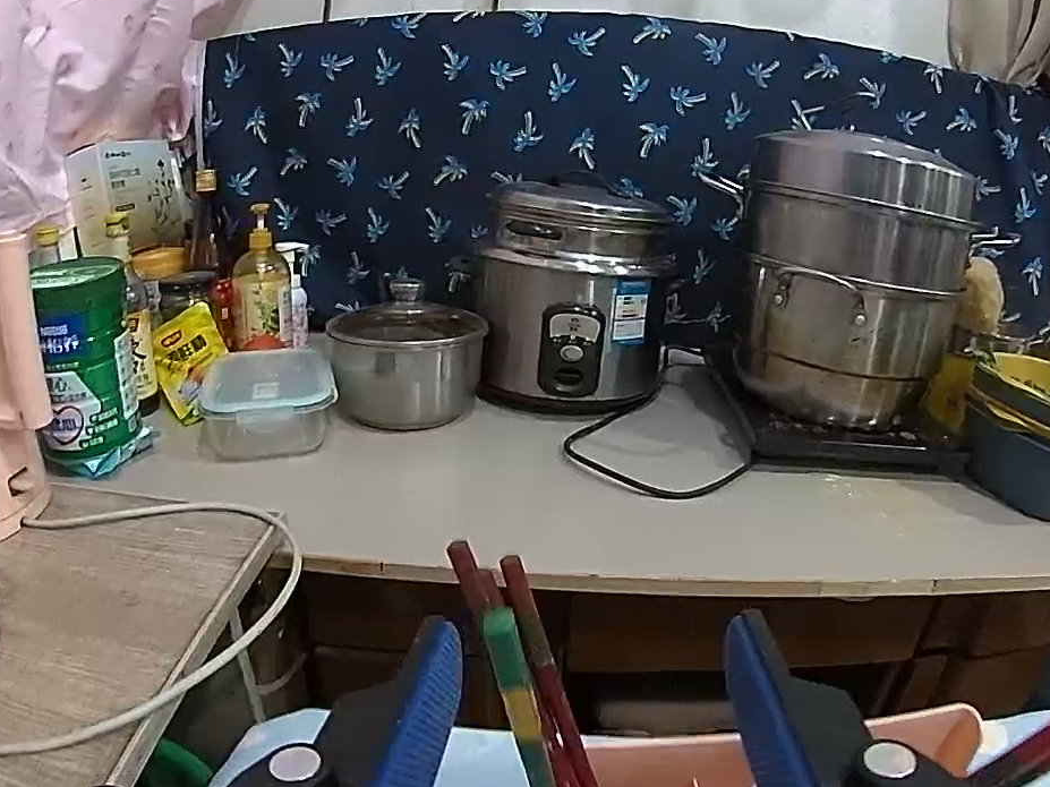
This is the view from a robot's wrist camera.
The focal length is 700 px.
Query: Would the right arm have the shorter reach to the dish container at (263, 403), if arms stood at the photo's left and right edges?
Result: no
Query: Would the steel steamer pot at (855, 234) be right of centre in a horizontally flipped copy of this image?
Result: no
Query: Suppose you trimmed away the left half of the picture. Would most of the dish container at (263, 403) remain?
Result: no
